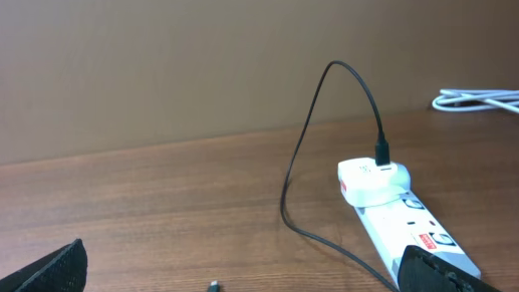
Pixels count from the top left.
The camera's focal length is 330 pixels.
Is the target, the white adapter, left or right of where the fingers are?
Right
